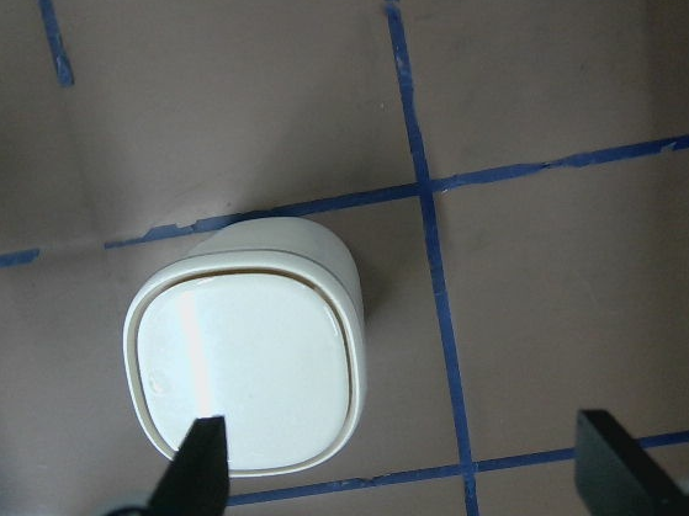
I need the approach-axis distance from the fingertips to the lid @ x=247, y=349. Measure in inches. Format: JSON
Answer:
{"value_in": 5.6}
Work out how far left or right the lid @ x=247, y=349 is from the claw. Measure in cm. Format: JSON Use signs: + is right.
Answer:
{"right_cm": -7.0}
